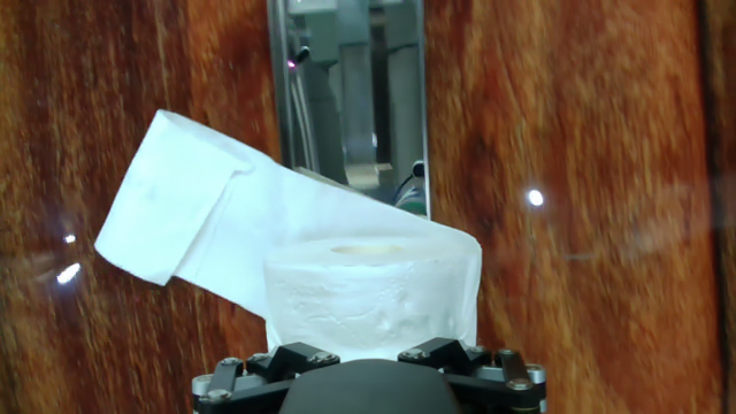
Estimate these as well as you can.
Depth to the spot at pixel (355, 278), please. about 21.9cm
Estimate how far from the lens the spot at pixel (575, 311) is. about 37.5cm
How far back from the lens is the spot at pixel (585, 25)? about 36.1cm
